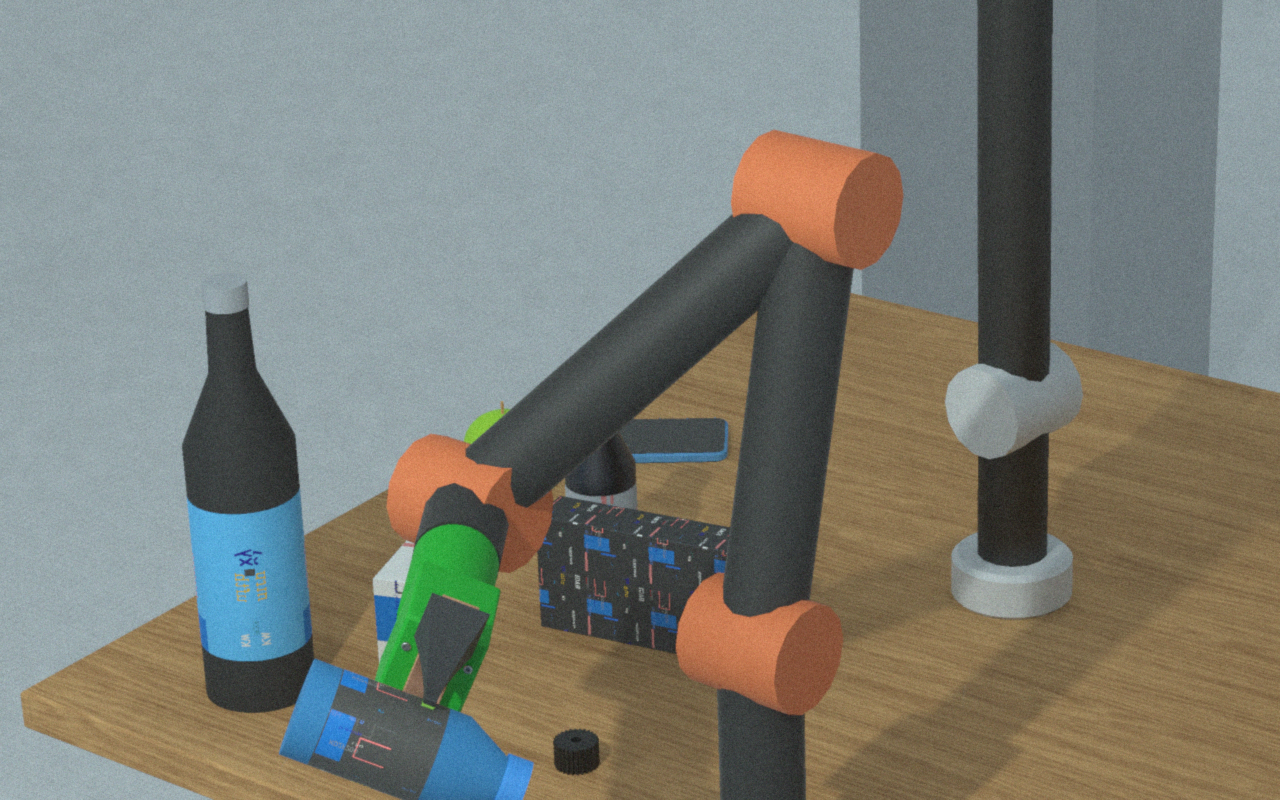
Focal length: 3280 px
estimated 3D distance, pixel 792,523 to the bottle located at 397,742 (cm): 32
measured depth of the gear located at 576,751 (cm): 213
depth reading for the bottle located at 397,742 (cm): 165
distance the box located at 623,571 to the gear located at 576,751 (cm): 19
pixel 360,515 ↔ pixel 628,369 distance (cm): 69
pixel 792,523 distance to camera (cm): 187
